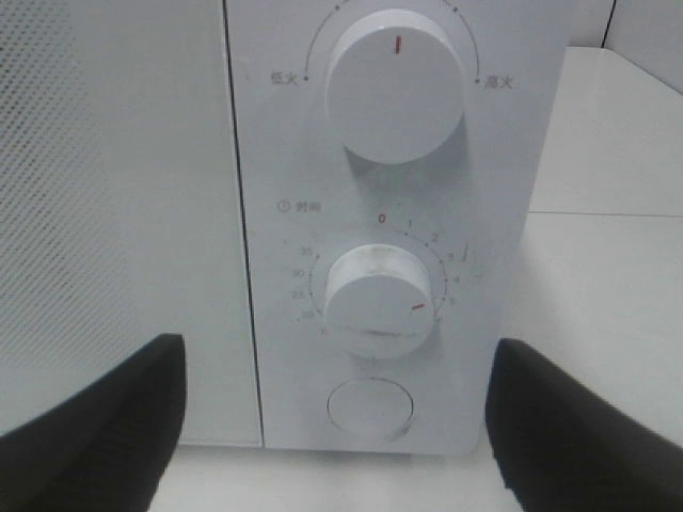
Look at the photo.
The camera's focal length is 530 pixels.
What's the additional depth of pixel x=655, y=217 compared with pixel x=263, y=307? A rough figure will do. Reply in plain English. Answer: Just about 26 centimetres.
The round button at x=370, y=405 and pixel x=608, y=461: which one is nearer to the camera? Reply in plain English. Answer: Pixel x=608, y=461 is closer.
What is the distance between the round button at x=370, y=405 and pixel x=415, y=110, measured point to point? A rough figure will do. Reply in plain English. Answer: 13 centimetres or so.
